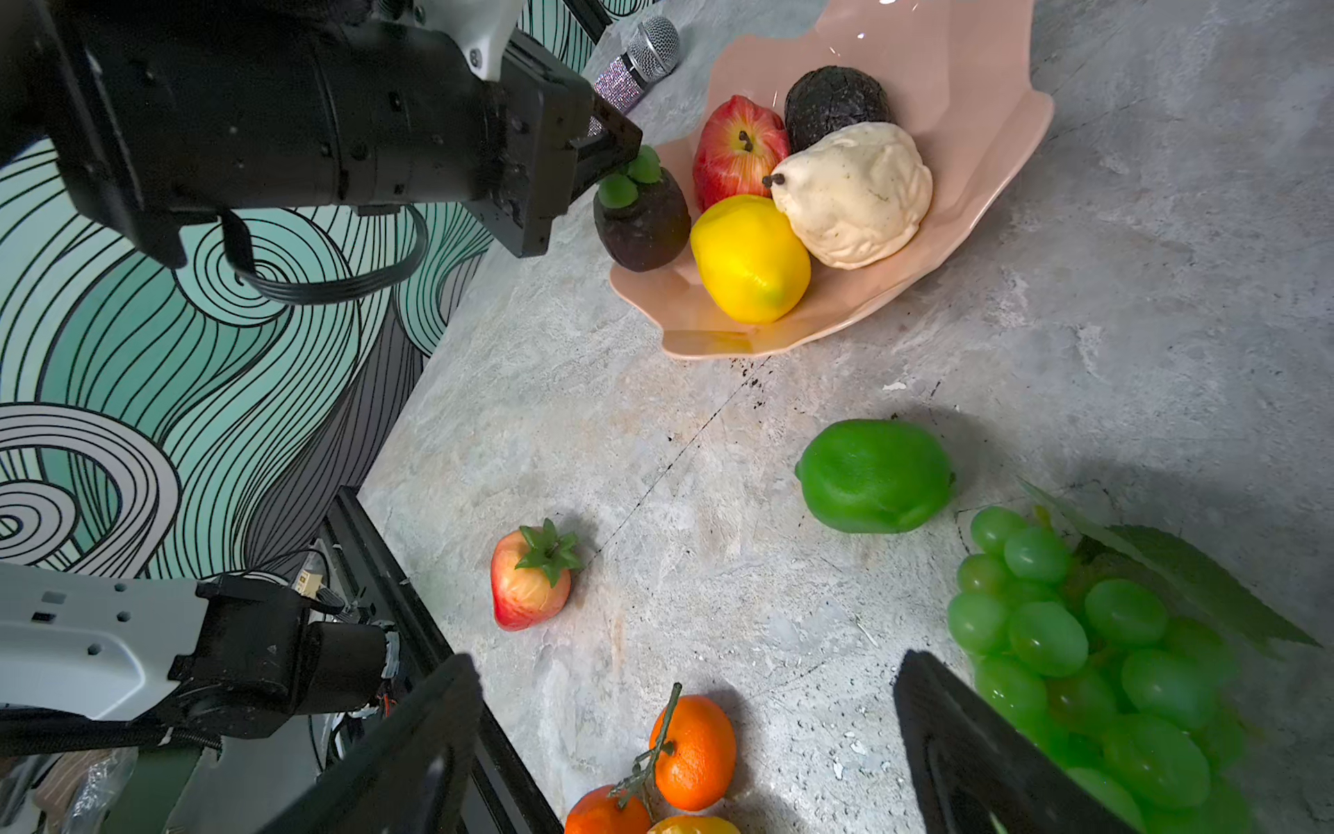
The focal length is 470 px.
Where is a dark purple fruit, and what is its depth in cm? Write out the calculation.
Position in the image: (646, 230)
Edges: (602, 243), (686, 207)
Size in pixels = sqrt((686 - 602)^2 + (243 - 207)^2) = 91 px
True size ≈ 5.6 cm
Distance = focal length * true size / size in pixels = 470 * 5.6 / 91 = 28.9 cm
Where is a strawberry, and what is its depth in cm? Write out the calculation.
Position in the image: (535, 560)
Edges: (491, 584), (582, 562)
Size in pixels = sqrt((582 - 491)^2 + (584 - 562)^2) = 94 px
True size ≈ 5.8 cm
Distance = focal length * true size / size in pixels = 470 * 5.8 / 94 = 29.0 cm
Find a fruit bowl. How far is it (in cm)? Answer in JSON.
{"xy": [942, 53], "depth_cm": 26.2}
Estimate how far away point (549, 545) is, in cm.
31.3
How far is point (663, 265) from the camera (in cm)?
31.2
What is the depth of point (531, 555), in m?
0.300
